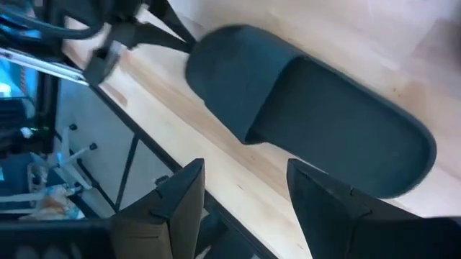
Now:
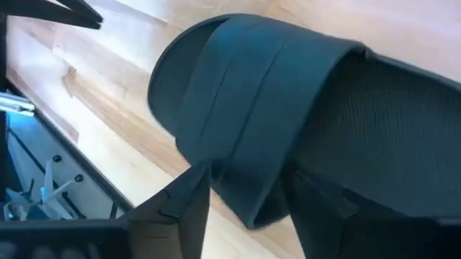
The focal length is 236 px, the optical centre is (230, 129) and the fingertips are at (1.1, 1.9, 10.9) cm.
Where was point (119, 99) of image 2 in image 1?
[162, 76]
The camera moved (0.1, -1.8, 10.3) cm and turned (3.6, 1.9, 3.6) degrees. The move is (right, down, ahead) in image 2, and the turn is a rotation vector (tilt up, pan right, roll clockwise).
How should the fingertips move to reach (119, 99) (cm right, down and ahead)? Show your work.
Same point in image 1: (162, 76)
Lens distortion: small
Without the rotation = (162, 76) rotated by (-3.6, -1.9, -3.6) degrees = (152, 95)
Parallax in x = 152 - 119 = 33 px
Pixels from centre = 152 - 230 = -78 px
Depth = (focal length * move right - pixels from centre * move ahead) / parallax = (236 * 0.1 - (-78) * 10.3) / 33 = (23.6 - (-803.4)) / 33 = 827 / 33 = 25.1 cm
Right of the camera = (x - centre x) * depth / focal length = (119 - 230) * 25.1 / 236 = -11.8 cm
Down from the camera = (y - centre y) * depth / focal length = (99 - 129) * 25.1 / 236 = -3.2 cm
From the fingertips = (right, down, depth) - fingertips = (-11.8, -3.2, 25.1) - (1.1, 1.9, 10.9) = (-12.9, -5.1, 14.2) cm
Would closing now pinch that exact spot? no
